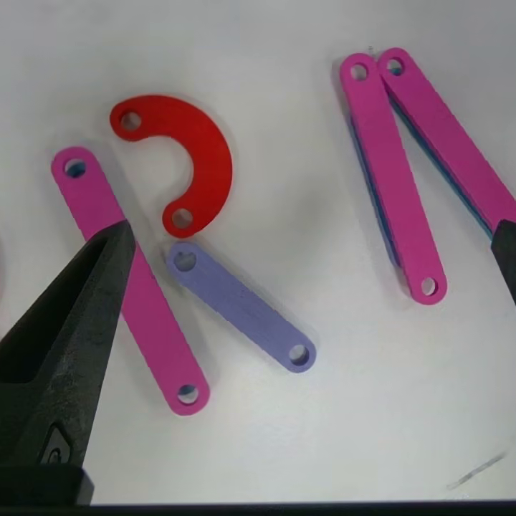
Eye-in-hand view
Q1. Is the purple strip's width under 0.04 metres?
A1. Yep

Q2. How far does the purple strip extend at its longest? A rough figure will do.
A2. Best guess, 0.09 metres.

